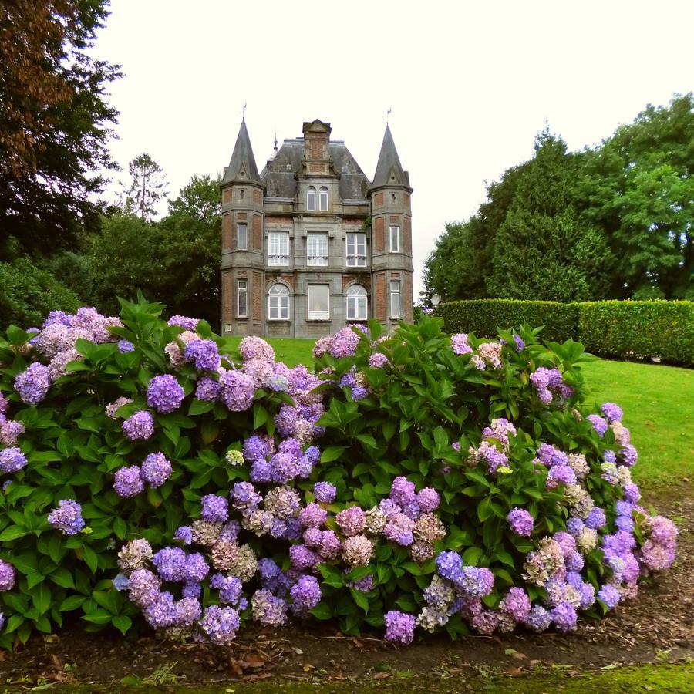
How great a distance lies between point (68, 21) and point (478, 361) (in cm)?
1690

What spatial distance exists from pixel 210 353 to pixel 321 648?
149 cm

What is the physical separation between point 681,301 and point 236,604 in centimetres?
1977

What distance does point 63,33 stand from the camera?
12.5 meters

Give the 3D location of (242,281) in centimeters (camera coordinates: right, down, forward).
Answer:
(-585, -369, 3203)

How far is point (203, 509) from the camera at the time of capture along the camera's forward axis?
2766mm

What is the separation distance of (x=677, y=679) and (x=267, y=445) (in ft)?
6.83

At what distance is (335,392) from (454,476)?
877 mm

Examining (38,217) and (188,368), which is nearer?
(188,368)

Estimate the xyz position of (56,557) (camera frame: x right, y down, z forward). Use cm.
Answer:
(-131, 96, 259)

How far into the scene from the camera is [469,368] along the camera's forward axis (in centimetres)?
328

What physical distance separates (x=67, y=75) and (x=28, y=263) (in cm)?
785

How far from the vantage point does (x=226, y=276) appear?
106ft

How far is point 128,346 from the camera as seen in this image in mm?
3000

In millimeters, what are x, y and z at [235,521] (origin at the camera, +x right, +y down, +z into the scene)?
(-562, 880, 2885)

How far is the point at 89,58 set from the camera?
19.8 metres

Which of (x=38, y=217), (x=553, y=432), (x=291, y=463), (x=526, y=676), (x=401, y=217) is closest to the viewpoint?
(x=526, y=676)

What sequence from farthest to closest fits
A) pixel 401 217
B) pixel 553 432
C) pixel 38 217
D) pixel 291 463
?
pixel 401 217 → pixel 38 217 → pixel 553 432 → pixel 291 463

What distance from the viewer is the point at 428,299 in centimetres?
4828

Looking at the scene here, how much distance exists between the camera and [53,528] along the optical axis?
264 cm

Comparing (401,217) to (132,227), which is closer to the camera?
(401,217)

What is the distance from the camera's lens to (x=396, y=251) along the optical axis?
3284 centimetres

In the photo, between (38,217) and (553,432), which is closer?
(553,432)
